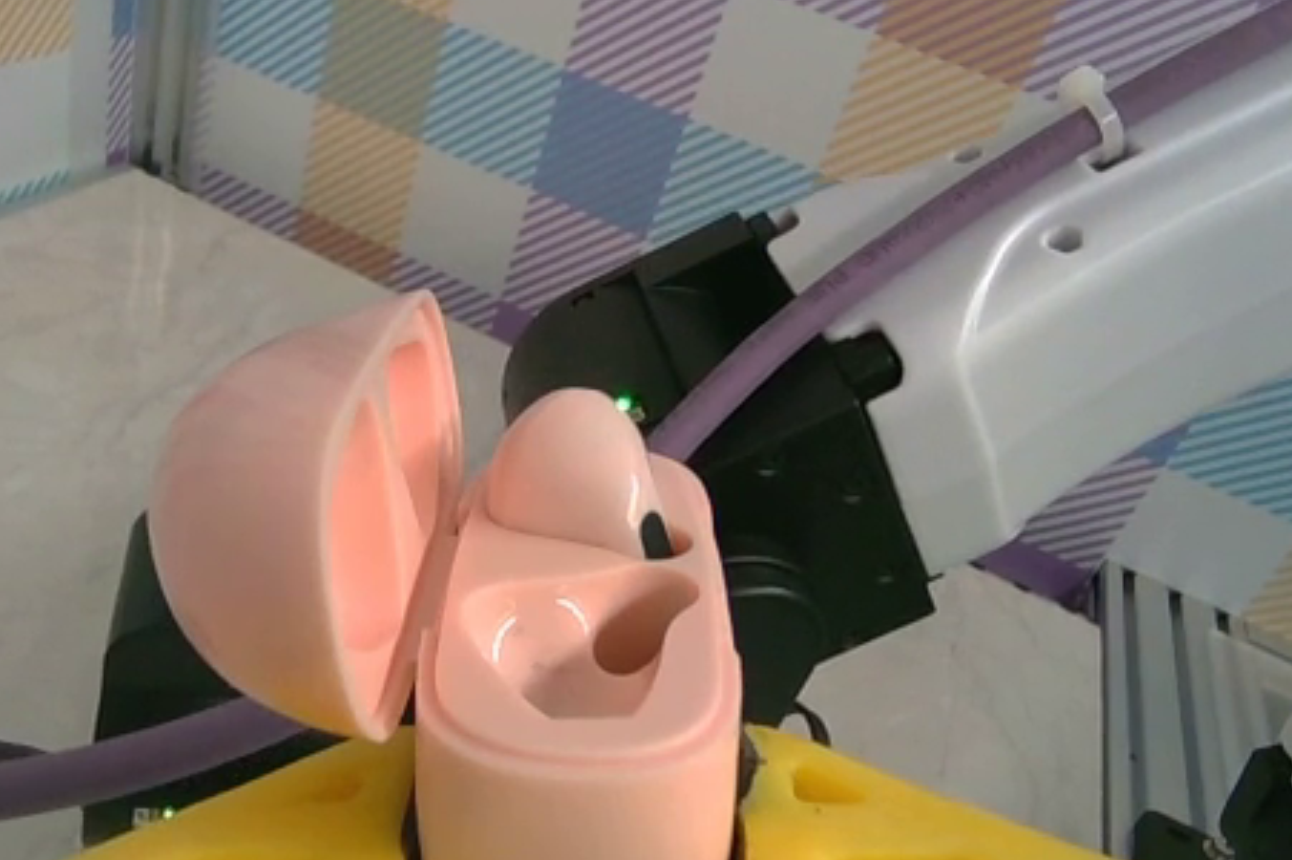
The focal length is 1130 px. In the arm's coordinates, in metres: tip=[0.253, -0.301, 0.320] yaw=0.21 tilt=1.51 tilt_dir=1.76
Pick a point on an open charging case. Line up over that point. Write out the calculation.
Open charging case: at (571, 781)
Spot straight below the gripper: (577, 796)
Error right in the picture ~ -0.007 m
Error up in the picture ~ -0.019 m
Picture right, in the arm's axes = (cos(yaw), sin(yaw)) = (cos(0.21), sin(0.21)) = (0.978, 0.208)
Picture up, in the arm's axes = (-sin(yaw), cos(yaw)) = (-0.208, 0.978)
Move = error right * picture right + error up * picture up = -0.007 * (0.978, 0.208) + (-0.019) * (-0.208, 0.978) = (-0.003, -0.020) m
Goal = tip + move = (0.253, -0.301) + (-0.003, -0.020) = (0.250, -0.321) m
Distance to move = sqrt((-0.003)**2 + (-0.020)**2) = 0.02022 m
Lined up to begin with (within 0.02 m)? 0.02022 >= 0.02, so no
